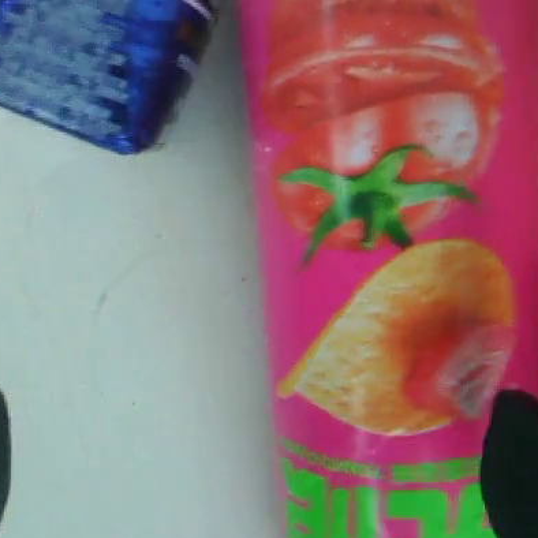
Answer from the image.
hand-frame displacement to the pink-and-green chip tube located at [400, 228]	28 mm to the right; 31 mm up; 23 mm forward.
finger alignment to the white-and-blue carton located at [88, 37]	34 mm to the left; 65 mm up.
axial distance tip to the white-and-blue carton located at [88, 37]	44 mm.
